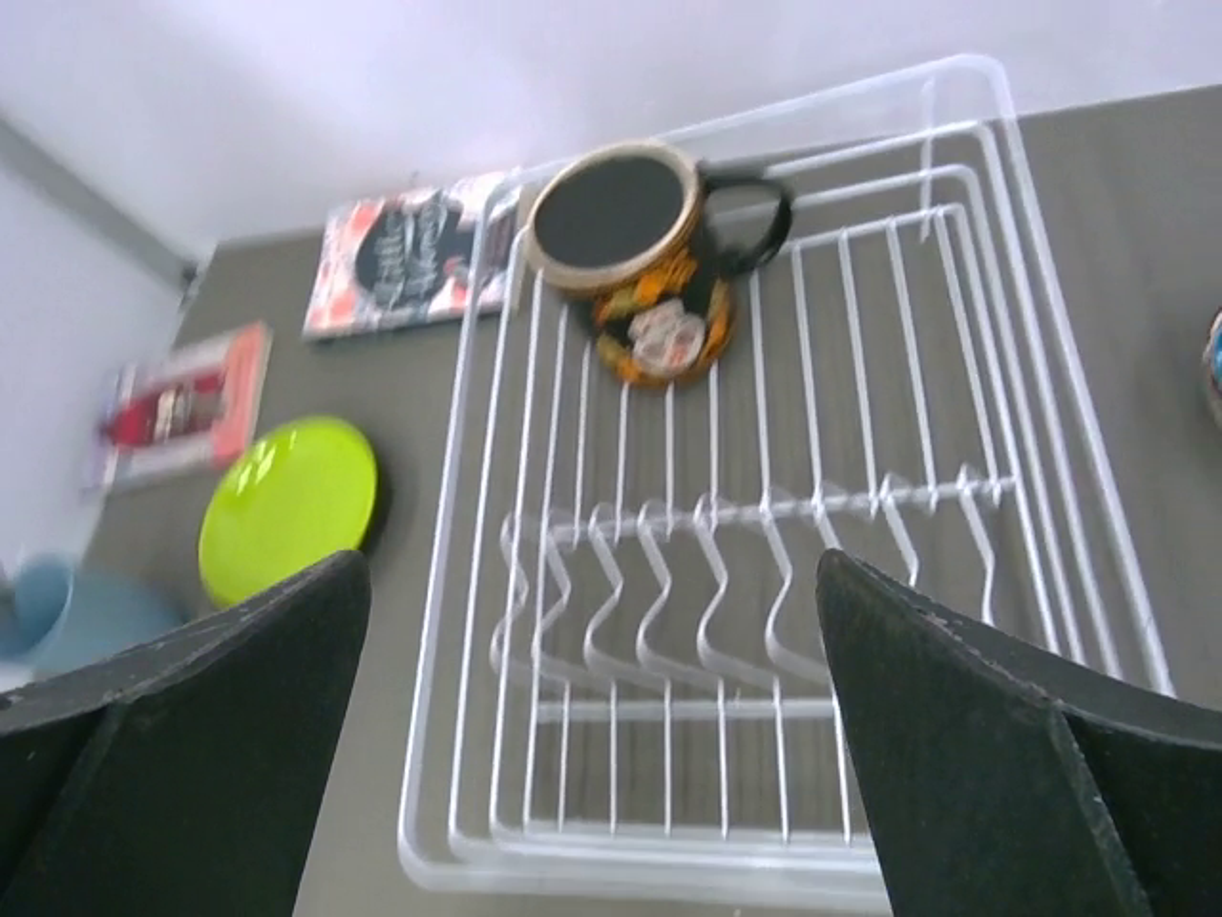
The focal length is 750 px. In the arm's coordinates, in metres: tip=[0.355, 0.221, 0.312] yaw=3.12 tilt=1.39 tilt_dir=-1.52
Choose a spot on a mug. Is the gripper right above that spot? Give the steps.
Mug: at (621, 239)
Spot straight below the gripper: (792, 759)
Error right in the image ≈ -0.044 m
Error up in the image ≈ 0.250 m
Image right, in the arm's axes = (cos(yaw), sin(yaw)) = (cos(3.12), sin(3.12)) = (-1.000, 0.022)
Image up, in the arm's axes = (-sin(yaw), cos(yaw)) = (-0.022, -1.000)
Move = error right × image right + error up × image up = -0.044 × (-1.000, 0.022) + 0.250 × (-0.022, -1.000) = (0.038, -0.251) m
Target = tip + move = (0.355, 0.221) + (0.038, -0.251) = (0.393, -0.030) m
Distance to move = √(0.038² + (-0.251)²) = 0.254 m
Lined up (within 0.02 m)? 0.254 ≥ 0.02, so no
